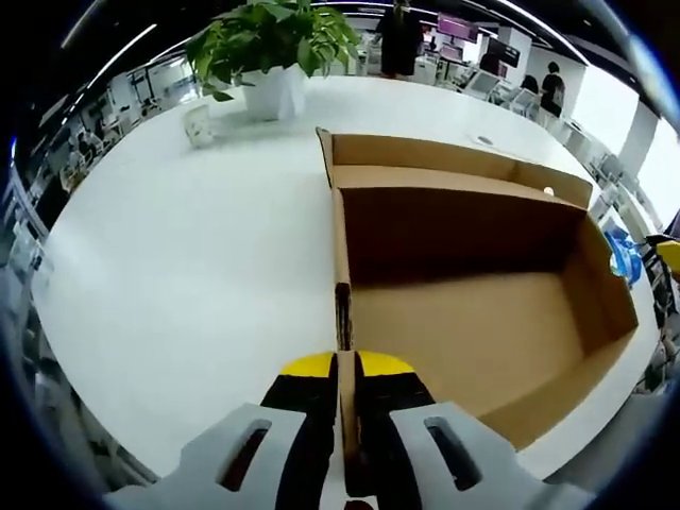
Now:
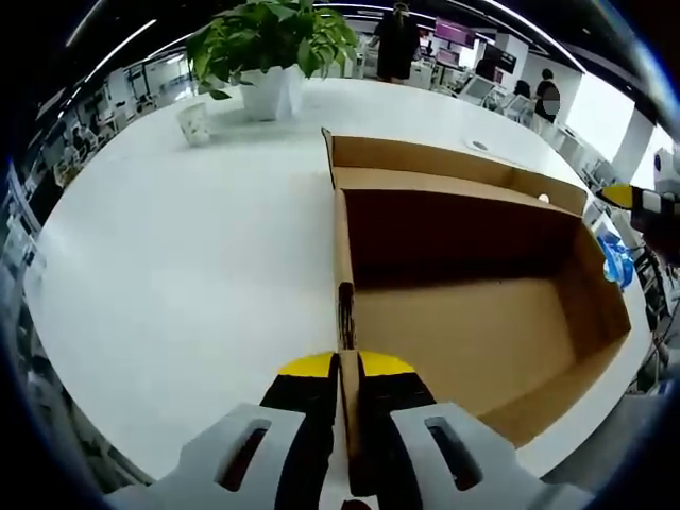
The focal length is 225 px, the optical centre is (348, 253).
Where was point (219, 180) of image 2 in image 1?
[222, 181]
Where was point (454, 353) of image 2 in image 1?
[455, 354]
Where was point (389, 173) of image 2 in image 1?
[391, 171]
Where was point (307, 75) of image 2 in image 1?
[308, 75]
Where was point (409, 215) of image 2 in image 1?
[407, 213]
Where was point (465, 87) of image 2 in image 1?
[470, 82]
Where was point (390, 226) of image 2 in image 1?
[388, 226]
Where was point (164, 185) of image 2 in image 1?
[168, 188]
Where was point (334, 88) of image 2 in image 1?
[336, 86]
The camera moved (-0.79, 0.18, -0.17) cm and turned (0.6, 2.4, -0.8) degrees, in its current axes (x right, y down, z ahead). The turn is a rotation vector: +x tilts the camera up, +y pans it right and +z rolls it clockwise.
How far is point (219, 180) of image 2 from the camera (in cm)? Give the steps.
Match in image 1: (222, 181)
Lens distortion: too large to triangulate
Estimated depth ≈ 27.8 cm
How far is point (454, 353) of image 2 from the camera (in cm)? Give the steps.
Match in image 1: (455, 354)
Lens distortion: too large to triangulate
Estimated depth ≈ 15.0 cm
